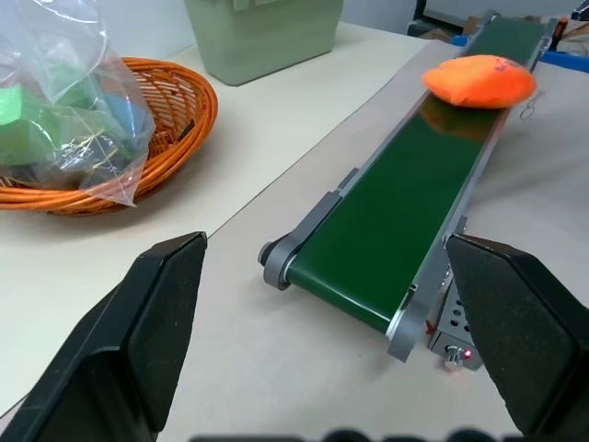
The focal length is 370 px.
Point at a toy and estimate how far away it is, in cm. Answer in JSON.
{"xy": [478, 80], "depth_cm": 37.3}
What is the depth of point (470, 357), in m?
0.257
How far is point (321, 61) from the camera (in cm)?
67.0
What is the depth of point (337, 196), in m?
0.300
